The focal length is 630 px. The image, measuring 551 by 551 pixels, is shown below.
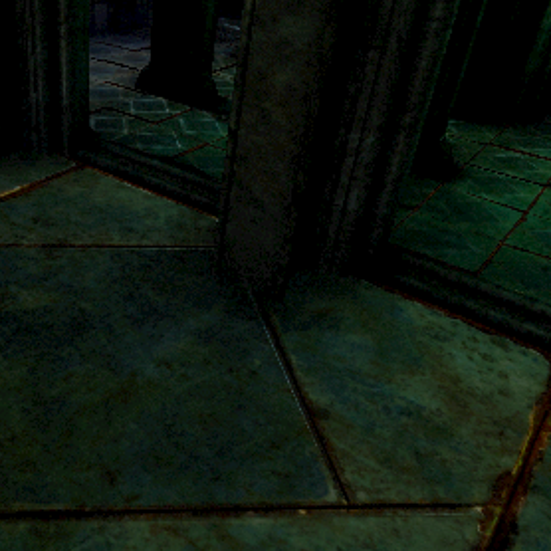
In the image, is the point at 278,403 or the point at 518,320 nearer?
the point at 278,403

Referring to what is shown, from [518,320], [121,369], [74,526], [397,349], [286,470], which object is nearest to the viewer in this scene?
[74,526]

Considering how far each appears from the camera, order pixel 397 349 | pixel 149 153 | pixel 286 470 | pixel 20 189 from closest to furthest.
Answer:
1. pixel 286 470
2. pixel 397 349
3. pixel 20 189
4. pixel 149 153

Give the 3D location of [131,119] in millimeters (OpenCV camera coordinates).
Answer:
(-1792, -1920, 7633)

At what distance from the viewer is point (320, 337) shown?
426cm

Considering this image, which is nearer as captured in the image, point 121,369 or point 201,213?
point 121,369

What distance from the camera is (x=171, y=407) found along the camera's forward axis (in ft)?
11.5

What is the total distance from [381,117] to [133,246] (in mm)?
1995

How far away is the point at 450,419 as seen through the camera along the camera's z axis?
3837mm

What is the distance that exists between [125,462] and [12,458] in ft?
1.87

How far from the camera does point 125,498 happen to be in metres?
2.94

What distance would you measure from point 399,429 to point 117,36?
31.4ft

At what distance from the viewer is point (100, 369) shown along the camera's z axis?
363 cm

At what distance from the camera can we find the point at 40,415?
3249 millimetres

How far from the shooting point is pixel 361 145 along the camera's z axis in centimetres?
446

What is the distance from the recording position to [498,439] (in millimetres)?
3774

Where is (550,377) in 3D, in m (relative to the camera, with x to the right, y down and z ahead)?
(1.61, 0.63, 4.33)

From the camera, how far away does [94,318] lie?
402cm

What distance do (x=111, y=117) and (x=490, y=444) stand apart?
18.9ft

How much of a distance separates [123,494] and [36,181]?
355cm

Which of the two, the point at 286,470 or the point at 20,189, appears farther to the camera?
the point at 20,189

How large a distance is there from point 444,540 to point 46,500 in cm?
185

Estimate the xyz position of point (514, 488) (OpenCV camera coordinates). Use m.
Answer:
(1.14, 1.07, 3.50)
